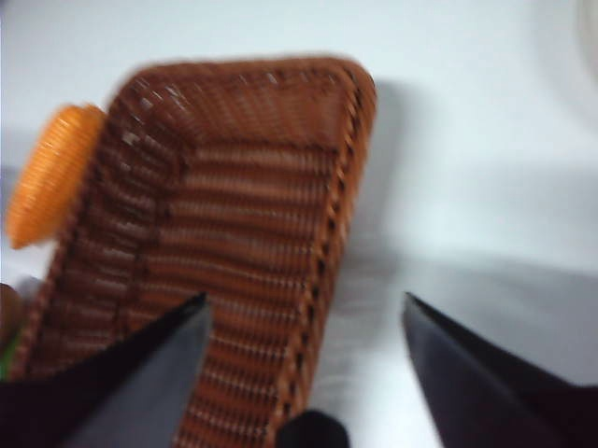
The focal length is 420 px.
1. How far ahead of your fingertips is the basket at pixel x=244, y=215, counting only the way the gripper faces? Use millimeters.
165 millimeters
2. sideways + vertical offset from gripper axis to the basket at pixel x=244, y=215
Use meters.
left: 0.04 meters, down: 0.03 meters
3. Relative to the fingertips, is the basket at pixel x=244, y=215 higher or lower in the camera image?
higher
